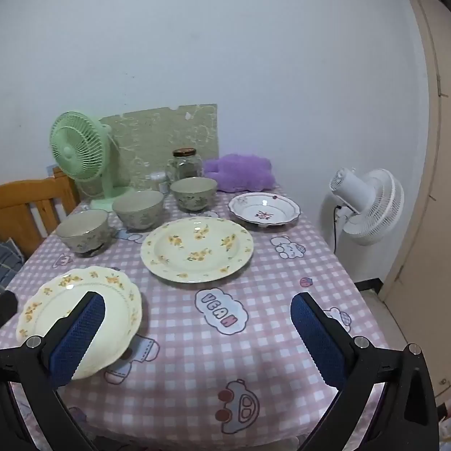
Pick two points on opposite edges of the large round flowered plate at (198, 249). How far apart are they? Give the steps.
Physical size ≈ 20.0 cm
Opposite edges: (140, 254), (253, 244)
Size in the image = √((253 - 140)² + (254 - 244)²) = 113 px
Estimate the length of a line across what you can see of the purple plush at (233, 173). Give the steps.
Physical size ≈ 21.3 cm
Opposite edges: (204, 174), (271, 172)
Size in the image = √((271 - 204)² + (174 - 172)²) = 67 px
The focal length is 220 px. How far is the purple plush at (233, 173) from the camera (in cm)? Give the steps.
Distance = focal length · physical size / size in the image = 220 · 21.3 / 67 = 69.9 cm
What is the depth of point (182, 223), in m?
0.479
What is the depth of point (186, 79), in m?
0.590
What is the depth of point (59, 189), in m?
0.744
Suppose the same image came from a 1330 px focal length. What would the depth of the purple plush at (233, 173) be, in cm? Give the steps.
Distance = focal length · physical size / size in the image = 1330 · 21.3 / 67 = 422.8 cm
